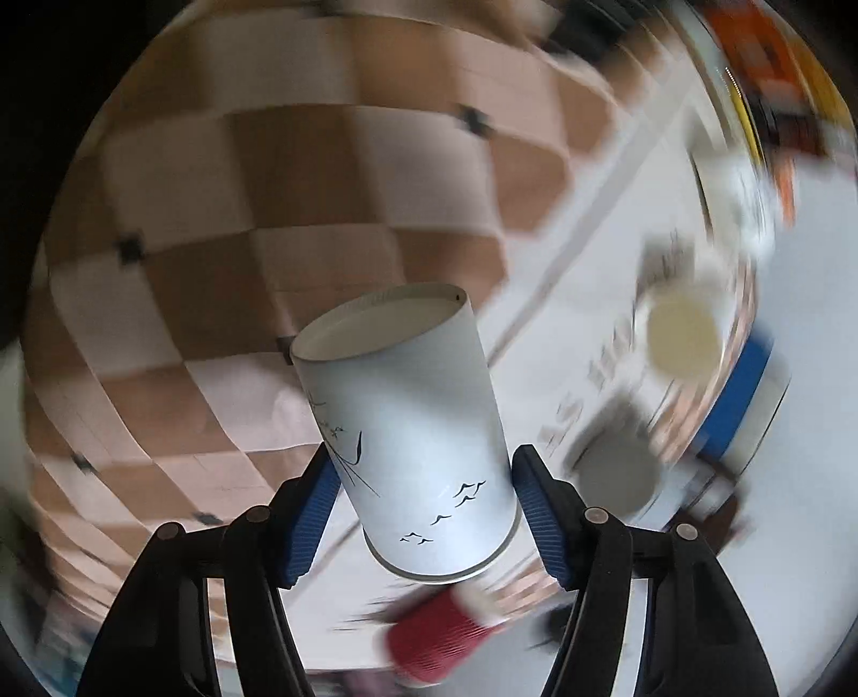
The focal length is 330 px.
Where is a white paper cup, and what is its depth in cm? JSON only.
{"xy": [391, 369], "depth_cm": 7.9}
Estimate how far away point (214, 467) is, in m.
0.158
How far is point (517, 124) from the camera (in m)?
0.130
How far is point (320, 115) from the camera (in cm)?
10.2
